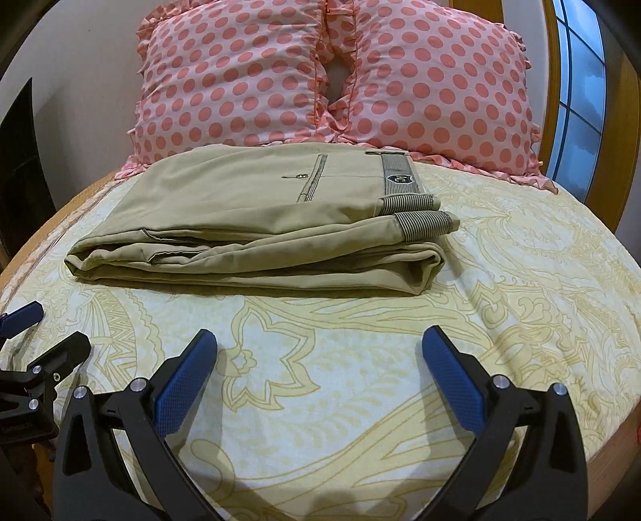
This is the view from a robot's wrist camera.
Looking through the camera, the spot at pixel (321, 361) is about 11 cm away.
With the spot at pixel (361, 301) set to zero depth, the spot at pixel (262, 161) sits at 12 cm.
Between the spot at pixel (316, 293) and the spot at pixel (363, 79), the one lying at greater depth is the spot at pixel (363, 79).
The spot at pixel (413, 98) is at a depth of 32 cm.
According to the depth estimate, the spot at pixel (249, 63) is 33 cm from the camera.
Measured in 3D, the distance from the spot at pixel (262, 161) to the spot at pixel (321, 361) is 23 cm.
